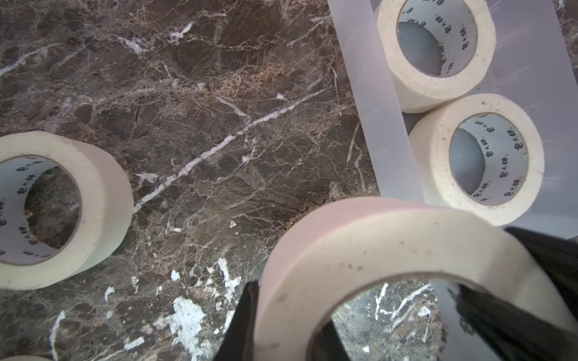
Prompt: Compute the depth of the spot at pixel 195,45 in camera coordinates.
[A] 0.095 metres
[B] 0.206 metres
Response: B

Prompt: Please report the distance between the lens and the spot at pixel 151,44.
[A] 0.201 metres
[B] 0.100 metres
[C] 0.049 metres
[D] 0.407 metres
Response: A

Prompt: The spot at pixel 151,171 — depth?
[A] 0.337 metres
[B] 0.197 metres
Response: B

